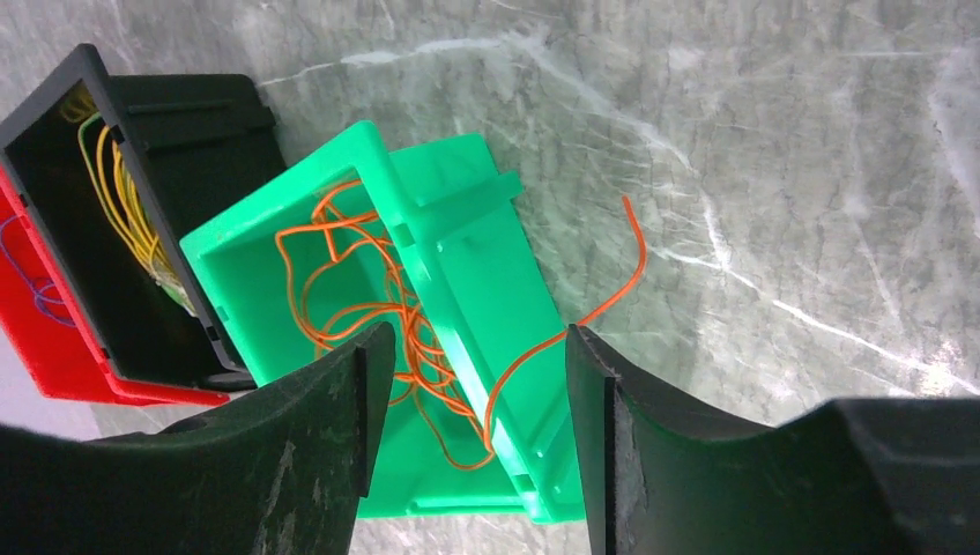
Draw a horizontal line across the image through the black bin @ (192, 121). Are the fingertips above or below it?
below
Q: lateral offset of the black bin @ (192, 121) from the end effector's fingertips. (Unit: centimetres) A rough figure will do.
left by 13
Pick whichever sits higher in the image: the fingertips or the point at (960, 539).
the fingertips
